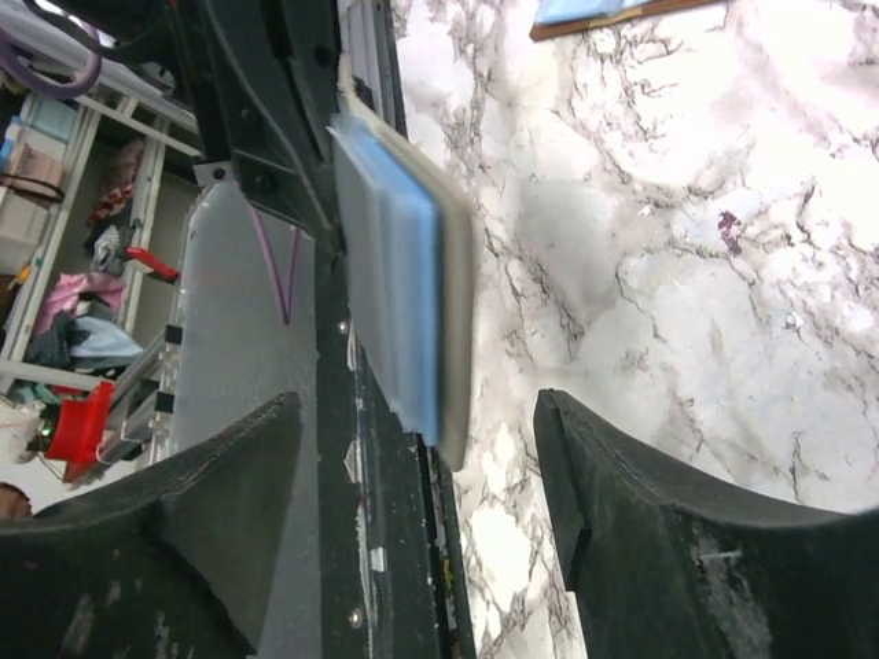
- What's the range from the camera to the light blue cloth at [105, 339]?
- 189.4 cm.
